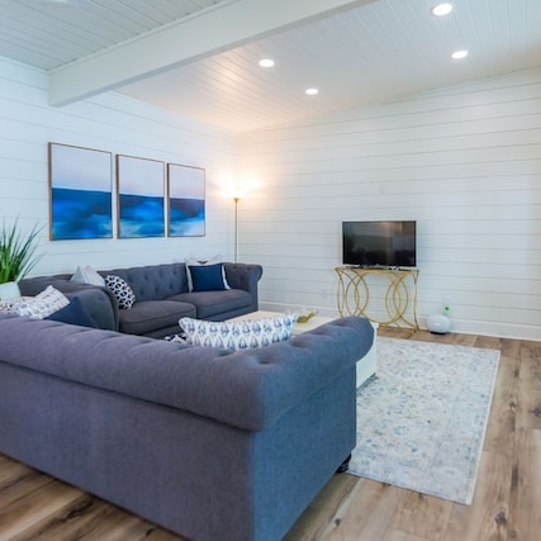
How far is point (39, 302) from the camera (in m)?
2.477
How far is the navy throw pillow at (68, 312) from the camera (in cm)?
258.6
